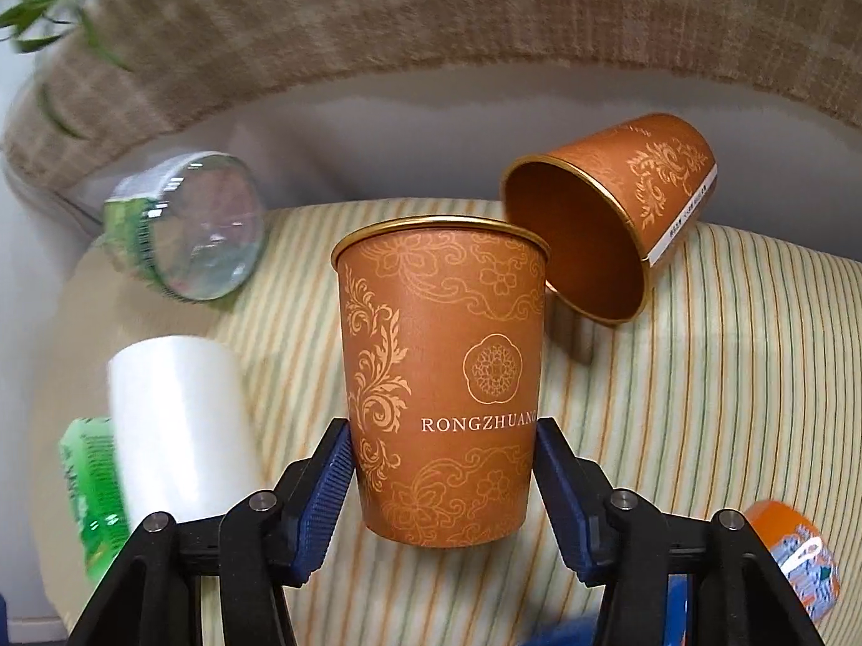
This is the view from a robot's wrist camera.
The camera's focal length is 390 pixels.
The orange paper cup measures 5.4cm across.
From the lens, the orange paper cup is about 9.0cm away.
